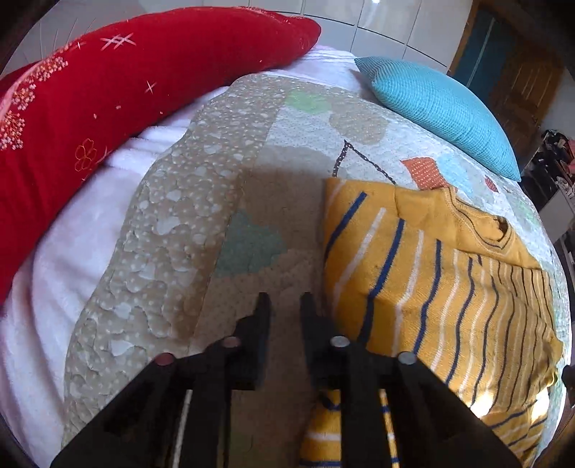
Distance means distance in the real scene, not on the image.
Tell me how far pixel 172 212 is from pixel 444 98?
46.4cm

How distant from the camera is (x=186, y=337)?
0.112 m

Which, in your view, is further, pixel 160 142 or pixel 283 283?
pixel 160 142

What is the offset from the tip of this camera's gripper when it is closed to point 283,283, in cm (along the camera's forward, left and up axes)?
(1.2, 0.1, 0.7)

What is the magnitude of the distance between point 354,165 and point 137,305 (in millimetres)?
238

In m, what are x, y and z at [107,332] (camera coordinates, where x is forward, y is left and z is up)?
(0.099, 0.115, -0.059)

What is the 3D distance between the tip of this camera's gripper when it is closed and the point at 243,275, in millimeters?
31

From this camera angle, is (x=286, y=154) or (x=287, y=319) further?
(x=286, y=154)

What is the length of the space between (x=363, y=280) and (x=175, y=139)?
8.89 inches

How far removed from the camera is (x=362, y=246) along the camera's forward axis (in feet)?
0.463

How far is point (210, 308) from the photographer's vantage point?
12.4 cm

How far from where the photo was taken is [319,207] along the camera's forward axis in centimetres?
18.4

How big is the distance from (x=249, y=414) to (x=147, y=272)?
4.31 inches

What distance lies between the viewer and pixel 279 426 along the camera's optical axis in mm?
94

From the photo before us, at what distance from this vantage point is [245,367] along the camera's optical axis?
6.6 cm

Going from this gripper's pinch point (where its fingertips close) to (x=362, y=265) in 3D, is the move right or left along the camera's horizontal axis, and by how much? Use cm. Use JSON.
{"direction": "right", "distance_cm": 4.8}

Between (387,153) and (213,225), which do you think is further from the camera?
(387,153)

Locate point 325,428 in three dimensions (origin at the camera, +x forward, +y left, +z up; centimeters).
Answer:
(8.7, -2.2, -10.3)

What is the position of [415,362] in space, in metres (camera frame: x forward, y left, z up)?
(0.062, -0.048, -0.045)

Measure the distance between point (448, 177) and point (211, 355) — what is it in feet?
1.158

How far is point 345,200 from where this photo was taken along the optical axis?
0.167 metres

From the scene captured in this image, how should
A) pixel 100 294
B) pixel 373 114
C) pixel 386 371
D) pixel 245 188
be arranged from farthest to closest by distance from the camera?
1. pixel 373 114
2. pixel 245 188
3. pixel 100 294
4. pixel 386 371

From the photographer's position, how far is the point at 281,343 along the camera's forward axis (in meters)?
0.122

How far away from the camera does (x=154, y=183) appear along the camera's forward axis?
0.528 ft

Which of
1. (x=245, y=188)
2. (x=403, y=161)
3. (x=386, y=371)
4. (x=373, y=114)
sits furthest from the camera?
(x=373, y=114)

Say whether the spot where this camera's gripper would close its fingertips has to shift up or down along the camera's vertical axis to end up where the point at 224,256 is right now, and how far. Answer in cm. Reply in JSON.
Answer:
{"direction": "up", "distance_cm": 2.5}

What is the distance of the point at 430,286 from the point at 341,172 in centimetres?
14.1
